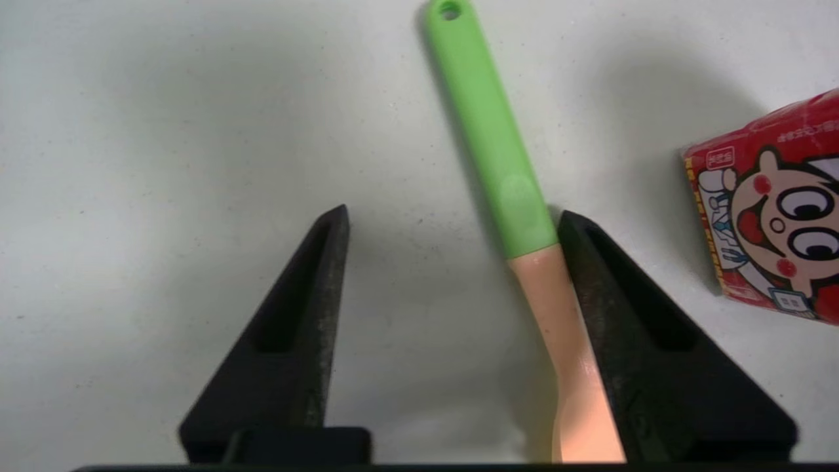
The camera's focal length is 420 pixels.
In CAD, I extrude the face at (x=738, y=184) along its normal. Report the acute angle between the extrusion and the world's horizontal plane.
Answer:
3°
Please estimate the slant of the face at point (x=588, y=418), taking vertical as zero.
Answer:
84°
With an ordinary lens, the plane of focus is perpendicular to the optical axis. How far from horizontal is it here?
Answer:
2°
